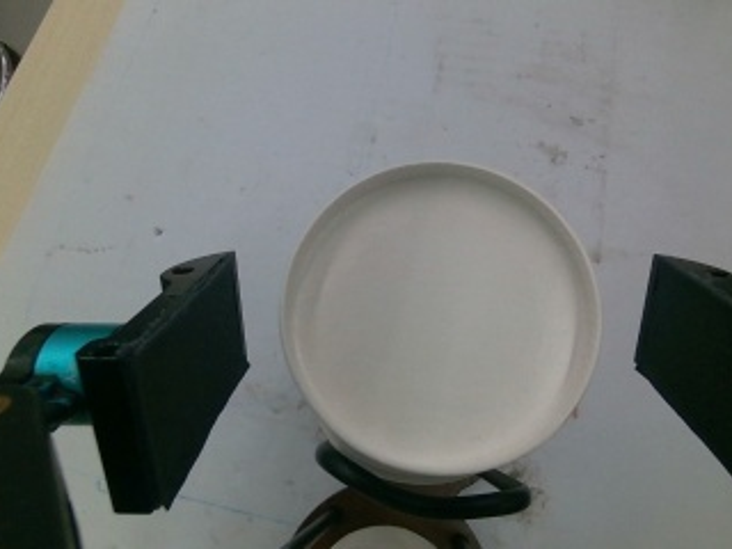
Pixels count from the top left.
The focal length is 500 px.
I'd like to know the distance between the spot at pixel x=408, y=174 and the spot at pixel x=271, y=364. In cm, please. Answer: 22 cm
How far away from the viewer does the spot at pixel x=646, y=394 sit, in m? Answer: 0.27 m
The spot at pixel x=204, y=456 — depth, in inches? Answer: 11 in
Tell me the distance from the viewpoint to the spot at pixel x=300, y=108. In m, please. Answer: 0.34 m
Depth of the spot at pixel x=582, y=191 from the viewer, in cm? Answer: 31 cm
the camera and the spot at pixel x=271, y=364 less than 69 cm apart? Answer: yes
